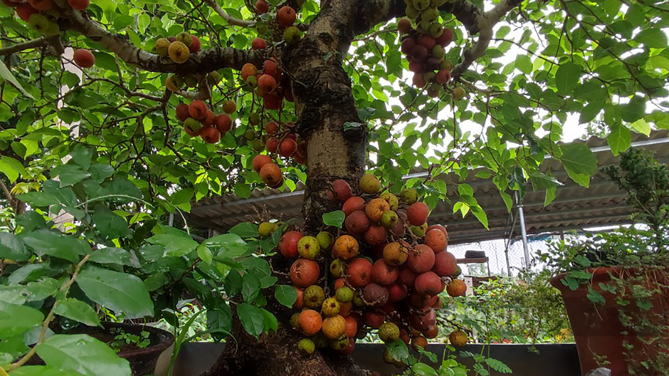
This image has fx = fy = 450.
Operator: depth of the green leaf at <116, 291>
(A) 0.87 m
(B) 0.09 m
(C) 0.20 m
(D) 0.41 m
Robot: D
